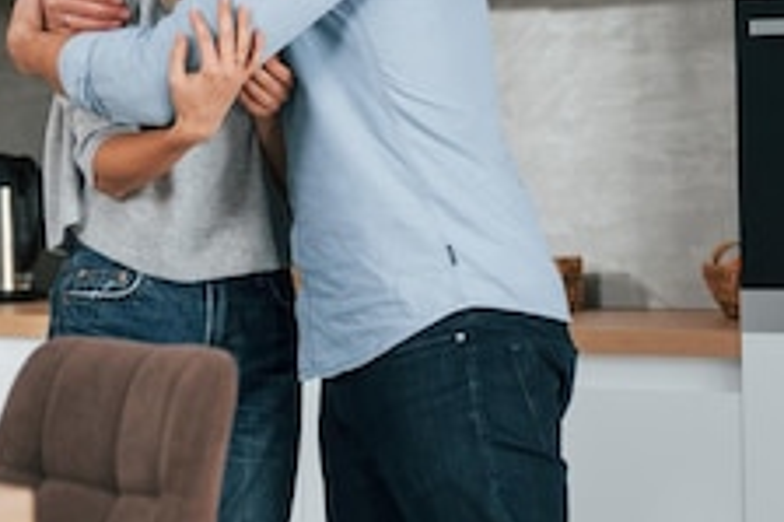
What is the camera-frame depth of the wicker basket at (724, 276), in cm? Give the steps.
Opposite edges: (729, 241), (726, 321)
True span across the line of sight ≈ 12.0 cm
Span in the image = √((729 − 726)² + (321 − 241)²) = 80 px
Focal length ≈ 3170 px
Distance from the camera = focal length × true span ÷ span in the image = 3170 × 12.0 ÷ 80 = 475.5 cm
